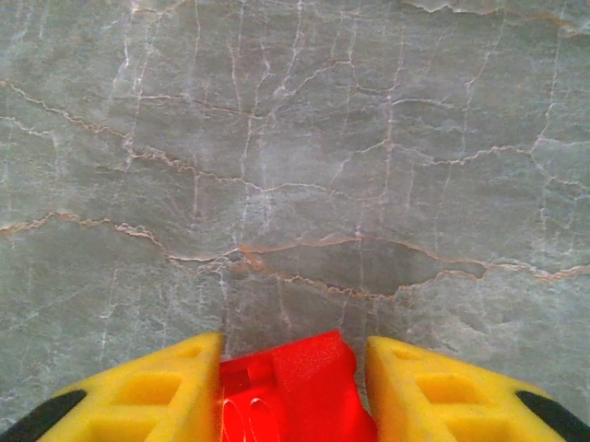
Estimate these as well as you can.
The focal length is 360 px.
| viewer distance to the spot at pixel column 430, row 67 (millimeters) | 113 |
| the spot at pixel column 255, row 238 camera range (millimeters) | 115 |
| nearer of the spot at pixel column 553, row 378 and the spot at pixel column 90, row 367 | spot at pixel column 553, row 378 |
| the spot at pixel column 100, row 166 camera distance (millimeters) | 129 |
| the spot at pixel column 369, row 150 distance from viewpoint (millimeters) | 113 |
